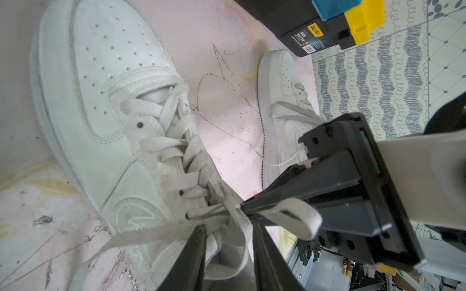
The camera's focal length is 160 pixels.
The forward offset of the shoe at 288,116 from the gripper's fingertips along the gripper's axis is 21cm.
With respect to the fingers, the shoe at 288,116 is located on the right.
